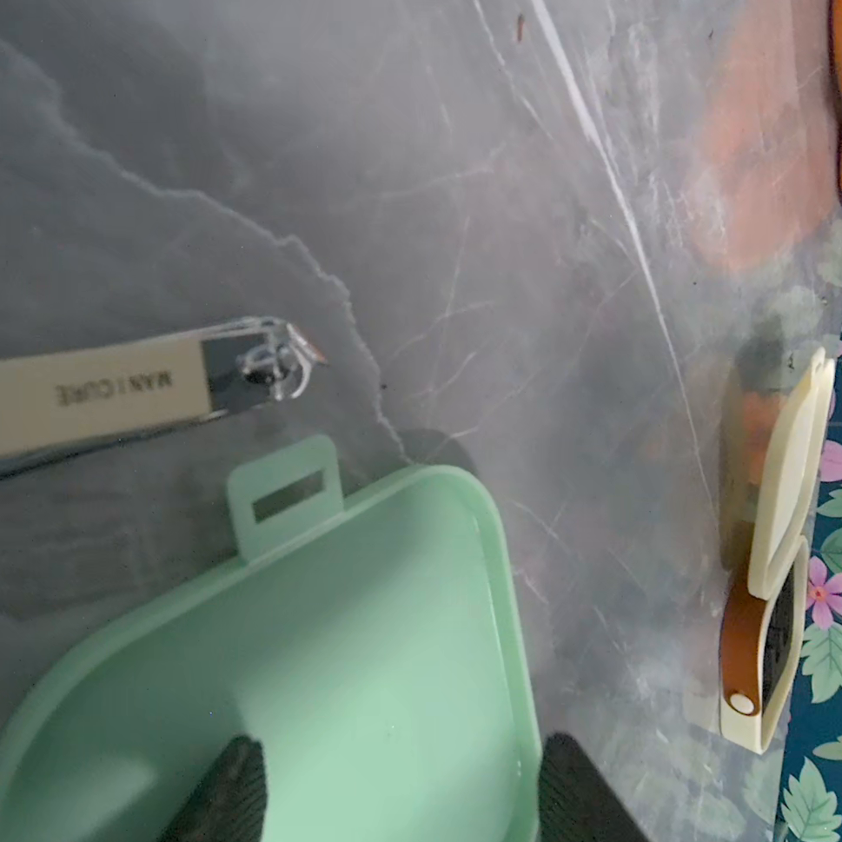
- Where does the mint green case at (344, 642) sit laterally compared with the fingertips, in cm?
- Left: 1.3 centimetres.
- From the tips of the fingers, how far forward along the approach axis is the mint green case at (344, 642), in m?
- Around 0.024 metres.
